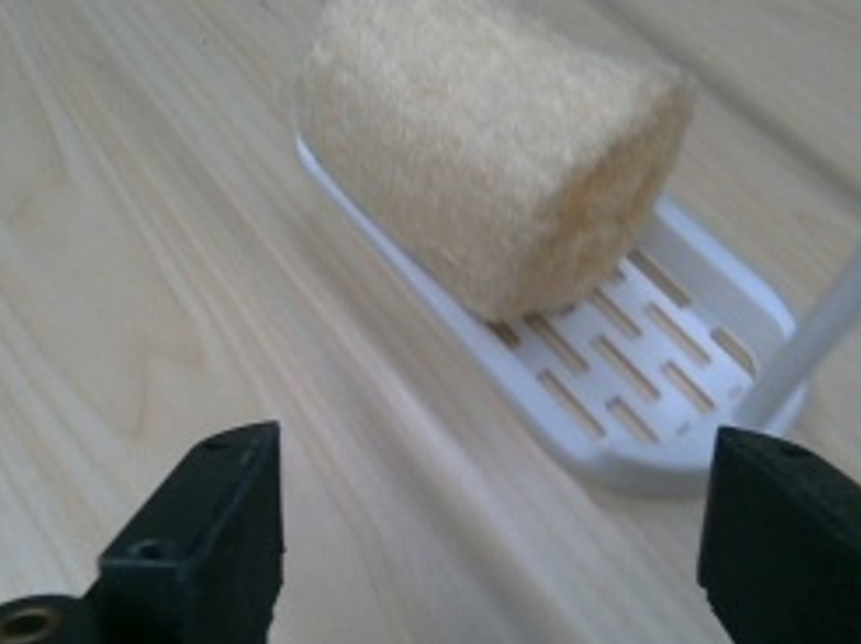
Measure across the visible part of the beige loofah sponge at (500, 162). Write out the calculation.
Real span ≈ 8.7 cm
Edge pixels: (299, 88), (646, 217)
Apparent span = √((646 - 299)² + (217 - 88)²) = 370 px
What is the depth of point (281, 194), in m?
0.219
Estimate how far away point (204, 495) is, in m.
0.080
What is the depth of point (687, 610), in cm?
16.5
